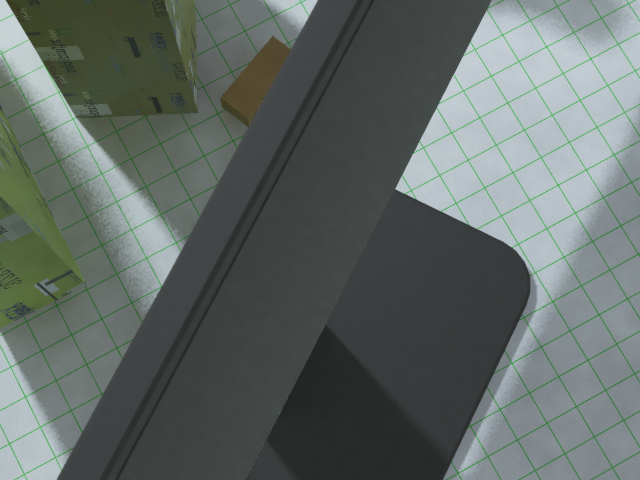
estimated depth of the block at [254, 82] = 27.1 inches
3D distance between pixel [227, 96] and the block at [254, 82] = 0.7 inches
pixel [227, 96] distance to camera = 27.0 inches
camera-to-pixel [628, 120] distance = 27.5 inches
nearer of pixel [436, 462] and pixel [221, 430] = Pixel [221, 430]
sensor-to-pixel [634, 239] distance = 26.9 inches
distance from camera to pixel [587, 176] = 27.2 inches
pixel [317, 397] distance from viewpoint = 25.8 inches
